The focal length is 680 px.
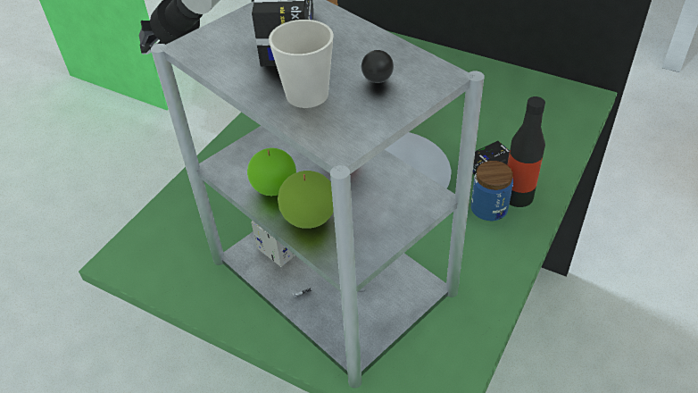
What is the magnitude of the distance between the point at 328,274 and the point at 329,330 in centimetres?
22.7

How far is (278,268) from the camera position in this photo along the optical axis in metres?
1.201

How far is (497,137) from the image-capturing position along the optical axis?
1.437 meters

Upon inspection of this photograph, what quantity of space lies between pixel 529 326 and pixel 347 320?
115.5 centimetres

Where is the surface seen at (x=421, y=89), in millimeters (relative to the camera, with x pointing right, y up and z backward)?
(89, 130, -825)

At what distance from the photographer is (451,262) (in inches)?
43.07

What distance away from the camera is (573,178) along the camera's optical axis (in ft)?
4.406

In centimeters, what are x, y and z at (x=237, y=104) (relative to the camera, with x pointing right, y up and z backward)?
(-13.5, 11.2, -82.5)

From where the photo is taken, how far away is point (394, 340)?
109.0 centimetres

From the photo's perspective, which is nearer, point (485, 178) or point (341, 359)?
point (341, 359)

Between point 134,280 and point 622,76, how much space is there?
3.686ft

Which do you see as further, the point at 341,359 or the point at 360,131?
the point at 341,359

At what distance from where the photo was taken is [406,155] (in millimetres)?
1402

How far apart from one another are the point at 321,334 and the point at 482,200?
384 millimetres

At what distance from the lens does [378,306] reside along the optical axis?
3.726ft

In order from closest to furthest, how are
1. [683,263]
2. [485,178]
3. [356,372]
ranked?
1. [356,372]
2. [485,178]
3. [683,263]

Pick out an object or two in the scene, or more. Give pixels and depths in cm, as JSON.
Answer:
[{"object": "bottle", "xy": [527, 154], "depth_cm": 119.7}, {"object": "cup", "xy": [303, 68], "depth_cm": 75.8}, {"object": "jar", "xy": [492, 190], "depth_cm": 121.5}, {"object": "ball", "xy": [377, 66], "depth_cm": 80.8}]

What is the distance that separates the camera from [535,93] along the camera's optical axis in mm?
1535
